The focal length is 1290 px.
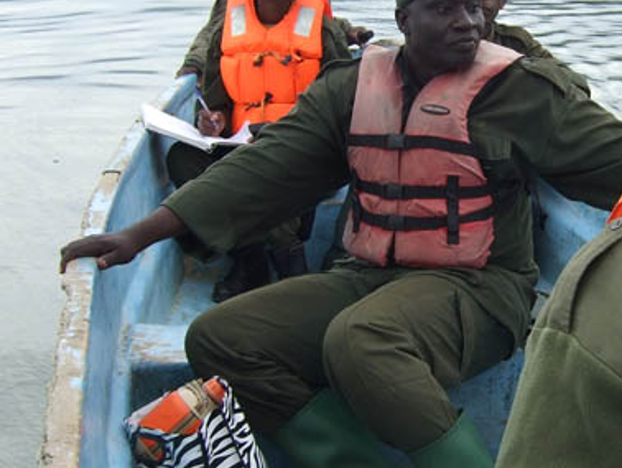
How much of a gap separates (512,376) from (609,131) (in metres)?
0.67

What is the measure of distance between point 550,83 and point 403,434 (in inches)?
38.0

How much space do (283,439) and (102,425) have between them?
1.39 feet

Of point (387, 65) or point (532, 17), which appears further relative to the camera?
point (532, 17)

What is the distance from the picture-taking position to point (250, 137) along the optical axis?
5.01 metres

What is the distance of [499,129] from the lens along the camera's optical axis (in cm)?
308

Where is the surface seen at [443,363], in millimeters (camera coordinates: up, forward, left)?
(-293, 2914, -300)

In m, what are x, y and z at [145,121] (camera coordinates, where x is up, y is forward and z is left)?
(0.41, 4.78, 0.59)

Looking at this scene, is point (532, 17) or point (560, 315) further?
point (532, 17)

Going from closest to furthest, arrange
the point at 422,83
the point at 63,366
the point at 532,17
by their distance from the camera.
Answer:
the point at 63,366, the point at 422,83, the point at 532,17

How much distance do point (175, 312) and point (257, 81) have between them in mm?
1550

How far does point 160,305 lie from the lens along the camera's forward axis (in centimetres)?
423

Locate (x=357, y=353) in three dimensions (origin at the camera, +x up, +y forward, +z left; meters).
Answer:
(-0.25, 2.75, -0.10)

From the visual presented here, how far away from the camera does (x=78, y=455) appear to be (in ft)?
7.78

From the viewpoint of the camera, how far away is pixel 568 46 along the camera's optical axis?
11521 mm

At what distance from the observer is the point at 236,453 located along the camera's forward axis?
270cm

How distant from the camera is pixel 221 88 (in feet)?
19.1

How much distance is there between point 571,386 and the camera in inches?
60.1

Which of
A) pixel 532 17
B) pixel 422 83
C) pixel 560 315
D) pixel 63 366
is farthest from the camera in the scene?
pixel 532 17

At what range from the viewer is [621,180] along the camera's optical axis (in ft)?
10.1

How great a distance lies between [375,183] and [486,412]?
70 cm

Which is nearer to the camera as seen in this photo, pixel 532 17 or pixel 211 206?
pixel 211 206

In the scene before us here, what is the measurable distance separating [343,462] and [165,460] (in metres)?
0.53
